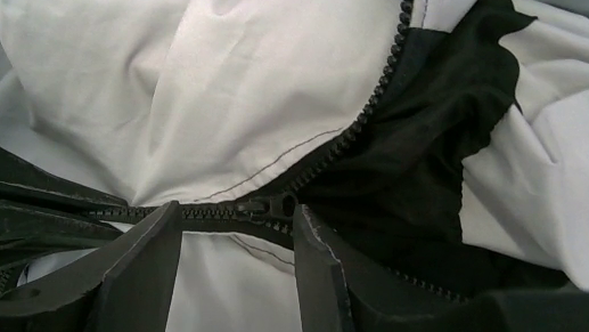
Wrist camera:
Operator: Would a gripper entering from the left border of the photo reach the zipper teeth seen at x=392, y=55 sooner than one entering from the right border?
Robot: no
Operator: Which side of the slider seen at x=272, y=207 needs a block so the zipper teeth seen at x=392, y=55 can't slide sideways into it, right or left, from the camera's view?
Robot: right
